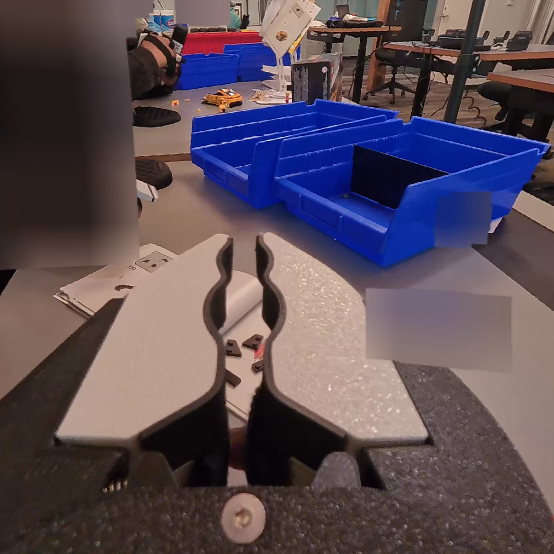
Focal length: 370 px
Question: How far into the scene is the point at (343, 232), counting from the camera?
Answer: About 43.8 cm

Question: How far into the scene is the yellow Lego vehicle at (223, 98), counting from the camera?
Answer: About 108.3 cm

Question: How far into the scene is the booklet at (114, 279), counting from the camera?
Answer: About 40.9 cm

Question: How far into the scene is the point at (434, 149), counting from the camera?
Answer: About 61.8 cm

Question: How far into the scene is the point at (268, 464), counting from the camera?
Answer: About 25.4 cm

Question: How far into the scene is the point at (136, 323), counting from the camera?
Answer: About 8.6 cm

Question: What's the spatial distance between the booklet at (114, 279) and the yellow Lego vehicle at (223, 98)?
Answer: About 86.5 cm

